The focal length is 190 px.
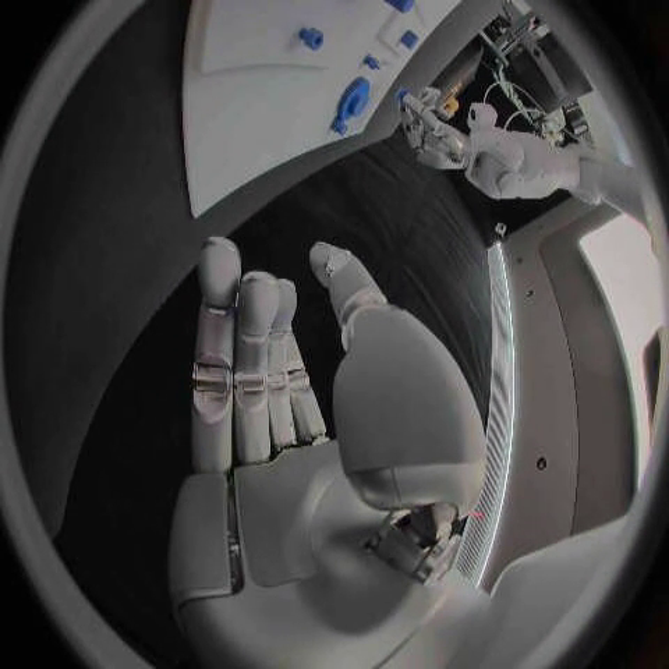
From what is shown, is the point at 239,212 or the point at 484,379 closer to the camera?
the point at 239,212

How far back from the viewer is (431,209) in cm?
139.5

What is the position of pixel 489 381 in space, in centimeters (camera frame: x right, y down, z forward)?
(132.1, 30.7, 119.6)

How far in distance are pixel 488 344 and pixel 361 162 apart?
1.619 m

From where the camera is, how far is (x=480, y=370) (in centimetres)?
116.7

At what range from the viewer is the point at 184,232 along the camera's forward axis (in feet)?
0.484

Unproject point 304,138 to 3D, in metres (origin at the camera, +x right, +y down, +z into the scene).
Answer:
(-0.032, -0.208, 0.197)

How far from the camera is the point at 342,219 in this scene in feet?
2.845

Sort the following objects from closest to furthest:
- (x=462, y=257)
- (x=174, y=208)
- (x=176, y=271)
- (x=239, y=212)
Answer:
(x=174, y=208) → (x=176, y=271) → (x=239, y=212) → (x=462, y=257)

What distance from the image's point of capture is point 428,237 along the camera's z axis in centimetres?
123.0

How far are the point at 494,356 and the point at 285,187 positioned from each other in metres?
1.864

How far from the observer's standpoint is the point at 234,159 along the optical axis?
0.440 feet

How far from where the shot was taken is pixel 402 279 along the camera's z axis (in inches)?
37.99

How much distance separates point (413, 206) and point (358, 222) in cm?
66.2

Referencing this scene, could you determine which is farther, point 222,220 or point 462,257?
point 462,257

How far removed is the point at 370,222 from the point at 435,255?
0.616m

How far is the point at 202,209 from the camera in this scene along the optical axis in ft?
0.470

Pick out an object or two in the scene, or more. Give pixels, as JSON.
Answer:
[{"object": "board", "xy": [266, 84]}]
